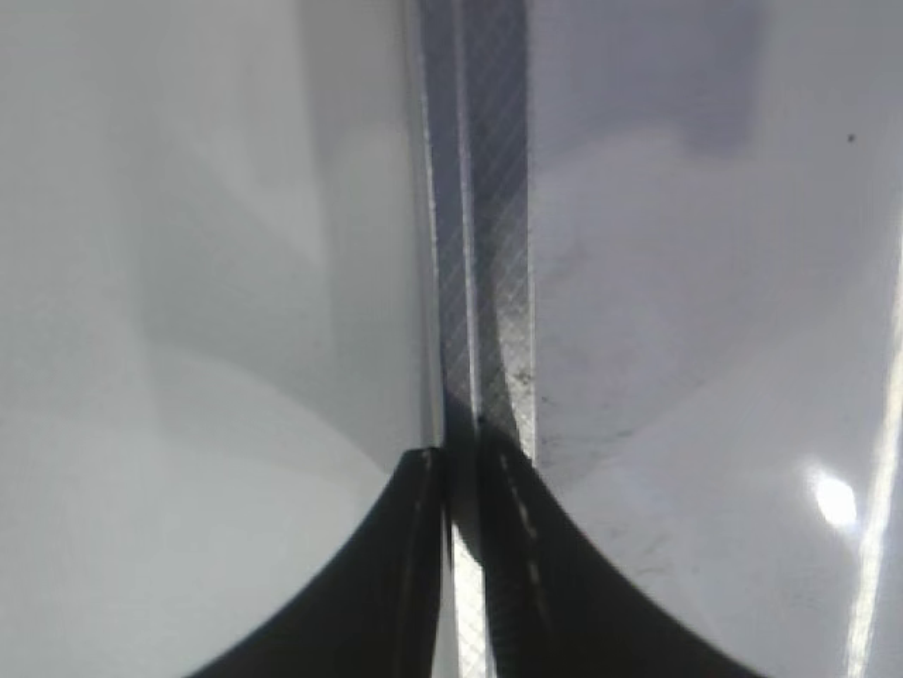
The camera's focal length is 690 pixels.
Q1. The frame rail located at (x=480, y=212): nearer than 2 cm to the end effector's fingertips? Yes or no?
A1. no

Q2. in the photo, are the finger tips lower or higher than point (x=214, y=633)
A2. higher

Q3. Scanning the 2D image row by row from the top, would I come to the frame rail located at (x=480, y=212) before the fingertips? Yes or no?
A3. yes

